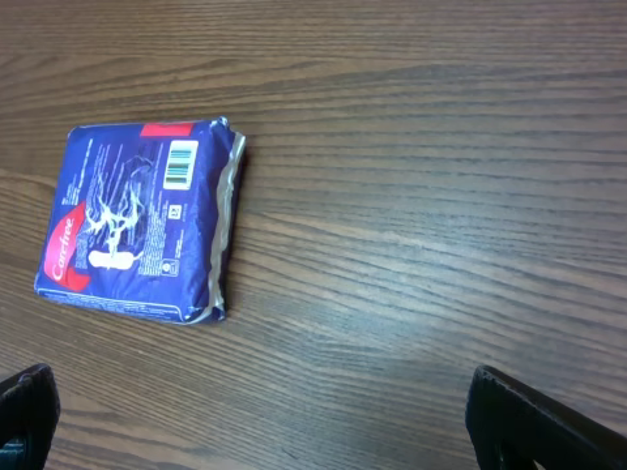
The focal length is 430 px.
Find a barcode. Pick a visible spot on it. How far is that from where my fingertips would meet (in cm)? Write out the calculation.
Where the fingertips would meet: at (259, 388), depth ≈ 9.5 cm
Barcode: at (183, 148), depth ≈ 26.7 cm
Ahead = object depth - fingertip depth = 26.7 - 9.5 = 17.2 cm
Right of the fingertips ≈ -4.8 cm
Down from the fingertips ≈ -8.8 cm
Total distance = sqrt(ahead^2 + right^2 + down^2) = sqrt(17.2^2 + (-4.8)^2 + (-8.8)^2) = 19.9 cm
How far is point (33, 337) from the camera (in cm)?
34.3
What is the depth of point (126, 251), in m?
0.263
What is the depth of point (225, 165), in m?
0.275
